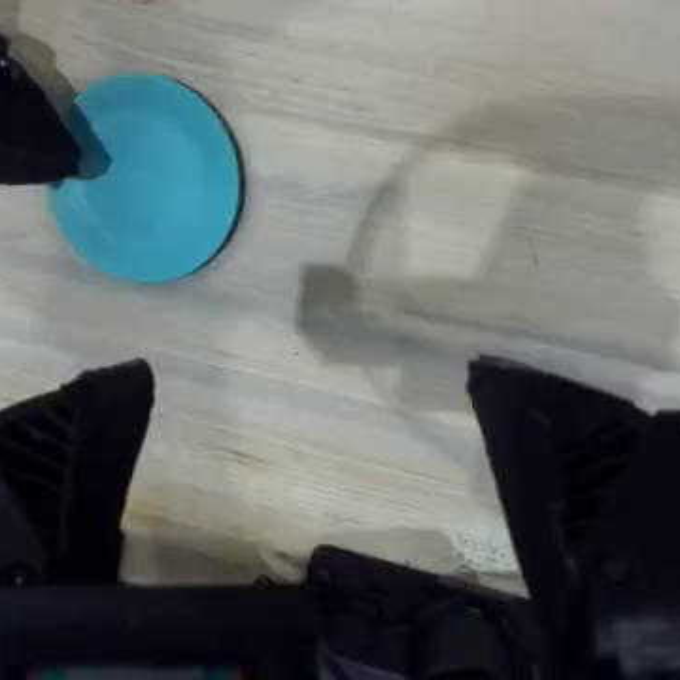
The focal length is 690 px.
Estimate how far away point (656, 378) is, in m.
0.37
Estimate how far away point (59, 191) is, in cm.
40.0
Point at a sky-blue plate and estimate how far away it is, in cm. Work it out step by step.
Pixel: (144, 218)
Edges: (126, 280), (172, 79)
Apparent span = √((172 − 126)² + (280 − 79)²) = 206 px
Real span ≈ 11.5 cm
Depth = focal length × real span / apparent span = 690 × 11.5 / 206 = 38.5 cm
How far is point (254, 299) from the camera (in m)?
0.40
